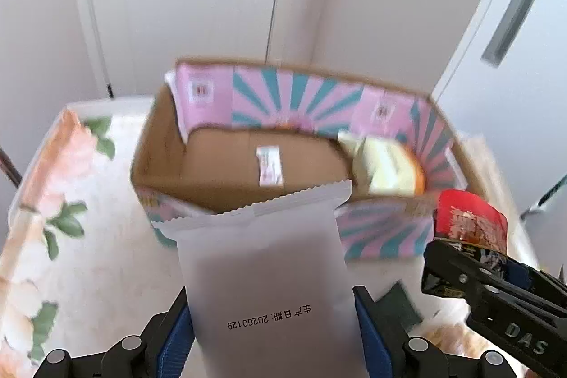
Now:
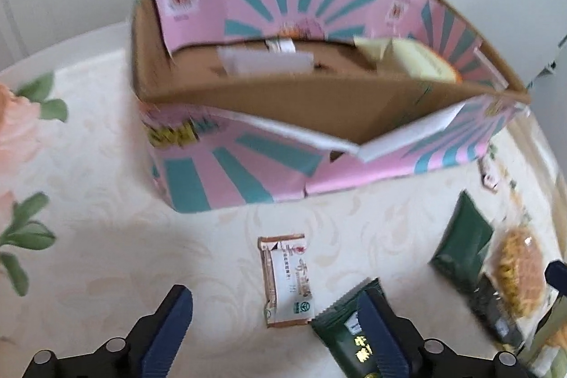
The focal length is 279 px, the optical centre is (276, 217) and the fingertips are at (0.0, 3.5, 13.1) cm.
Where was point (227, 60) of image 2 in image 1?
[225, 148]
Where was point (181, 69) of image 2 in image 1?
[190, 149]
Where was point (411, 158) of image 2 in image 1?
[341, 245]
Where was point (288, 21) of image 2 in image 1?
[283, 116]
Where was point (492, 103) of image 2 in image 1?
[408, 207]
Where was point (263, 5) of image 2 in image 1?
[261, 102]
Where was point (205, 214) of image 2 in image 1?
[174, 251]
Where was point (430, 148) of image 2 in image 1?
[358, 238]
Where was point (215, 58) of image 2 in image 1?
[221, 140]
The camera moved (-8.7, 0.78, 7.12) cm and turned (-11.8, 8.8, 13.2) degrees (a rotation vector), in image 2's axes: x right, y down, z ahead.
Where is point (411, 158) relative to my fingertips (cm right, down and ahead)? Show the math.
Same point in image 1: (341, 245)
Lens distortion: too large to triangulate
Depth ≈ 19.7 cm
Right of the camera ≈ 10.6 cm
Down from the camera ≈ -4.6 cm
Offset = (right, down, depth) - fingertips = (10.6, -4.6, 19.7) - (0.0, 3.5, 13.1) = (10.6, -8.1, 6.6) cm
If I closed now, would that point be between the fingertips? no
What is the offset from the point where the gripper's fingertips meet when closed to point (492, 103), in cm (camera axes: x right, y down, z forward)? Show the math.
Same point in image 1: (408, 207)
Lens distortion: too large to triangulate
Depth ≈ 13.8 cm
Right of the camera ≈ 15.1 cm
Down from the camera ≈ -7.9 cm
Offset = (right, down, depth) - fingertips = (15.1, -7.9, 13.8) - (0.0, 3.5, 13.1) = (15.1, -11.4, 0.7) cm
If I closed now, would that point be between the fingertips? no
